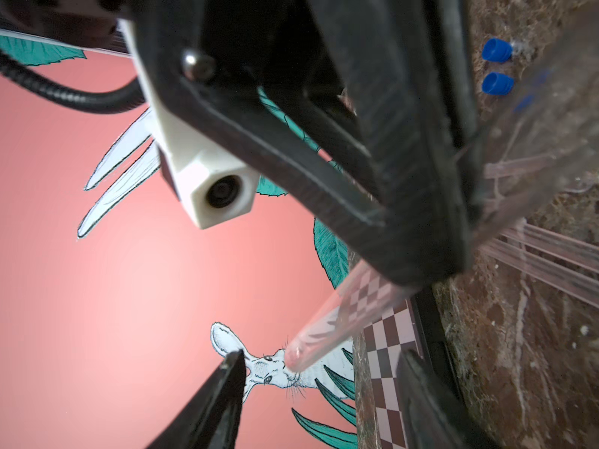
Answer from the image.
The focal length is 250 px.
L/R offset to the blue stopper @ (497,48): right by 15.2 cm
the blue stopper @ (497,48) offset above or below gripper aim (wrist camera): up by 11.1 cm
the blue stopper @ (497,48) depth (from camera): 21.2 cm
